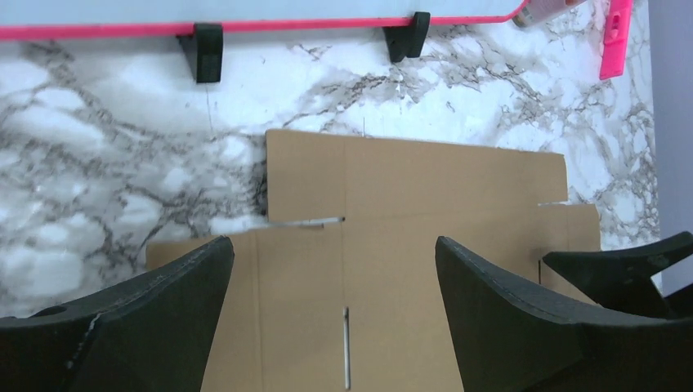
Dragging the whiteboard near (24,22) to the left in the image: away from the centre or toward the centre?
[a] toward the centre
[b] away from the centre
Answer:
[b]
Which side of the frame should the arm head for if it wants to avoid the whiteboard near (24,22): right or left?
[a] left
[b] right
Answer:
[b]
